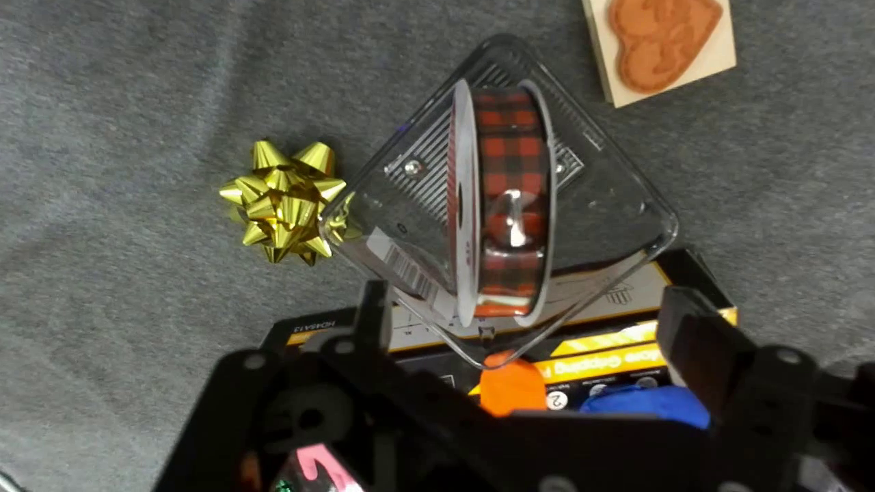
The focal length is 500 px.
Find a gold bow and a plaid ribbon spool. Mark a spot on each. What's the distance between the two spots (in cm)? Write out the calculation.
Gold bow: at (283, 201), depth ≈ 24.2 cm
Plaid ribbon spool: at (514, 151), depth ≈ 15.6 cm
Offset across the image ≈ 9.9 cm
Depth offset = 24.2 - 15.6 = 8.6 cm
Total distance = √(offset across the image² + depth offset²) = √(9.9² + 8.6²) = 13.1 cm
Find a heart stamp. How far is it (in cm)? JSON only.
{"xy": [662, 42], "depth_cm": 20.4}
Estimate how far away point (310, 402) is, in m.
0.11
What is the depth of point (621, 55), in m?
0.21
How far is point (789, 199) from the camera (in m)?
0.26
